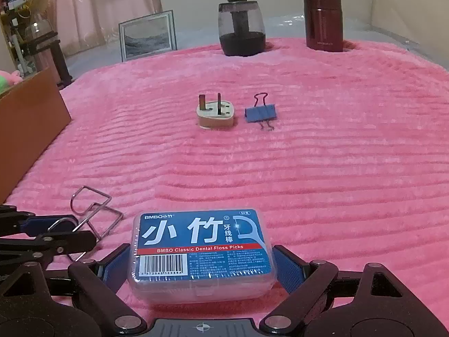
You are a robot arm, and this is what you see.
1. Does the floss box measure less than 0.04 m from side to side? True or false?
false
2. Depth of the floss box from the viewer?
about 0.124 m
